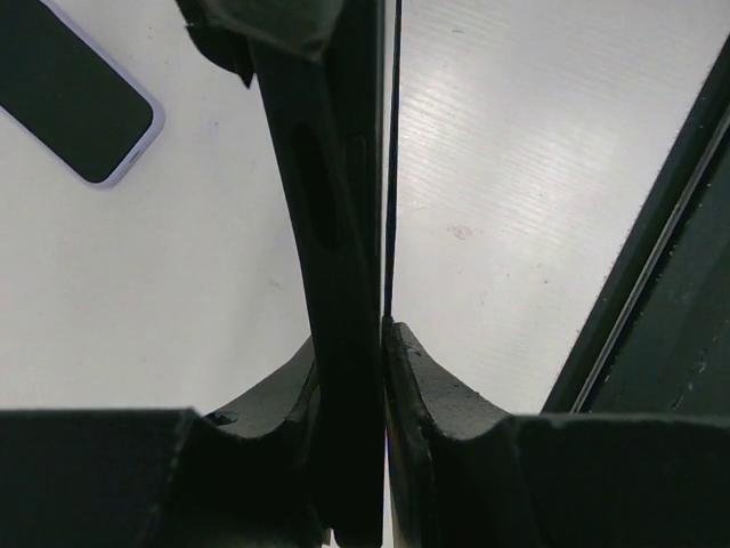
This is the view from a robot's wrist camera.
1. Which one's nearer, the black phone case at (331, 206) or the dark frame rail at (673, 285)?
the black phone case
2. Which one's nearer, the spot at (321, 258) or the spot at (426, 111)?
the spot at (321, 258)
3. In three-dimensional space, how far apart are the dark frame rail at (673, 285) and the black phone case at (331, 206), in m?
about 0.339 metres
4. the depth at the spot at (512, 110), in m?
about 0.298 metres
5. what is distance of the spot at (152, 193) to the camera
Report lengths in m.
about 0.314 metres
